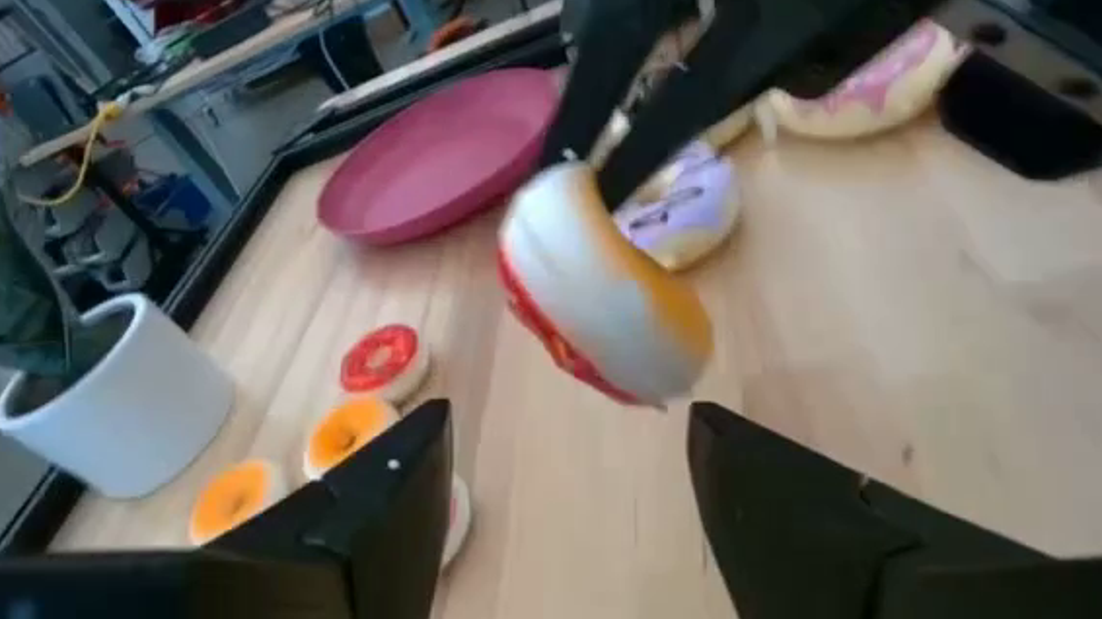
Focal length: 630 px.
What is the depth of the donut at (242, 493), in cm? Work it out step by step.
Physical size ≈ 4.7 cm
Edge pixels: (188, 522), (280, 470)
Size in pixels = √((280 − 188)² + (522 − 470)²) = 106 px
Distance = focal length × physical size / size in pixels = 630 × 4.7 / 106 = 27.9 cm
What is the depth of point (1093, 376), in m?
0.187
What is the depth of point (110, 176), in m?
2.634
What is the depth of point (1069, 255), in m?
0.217
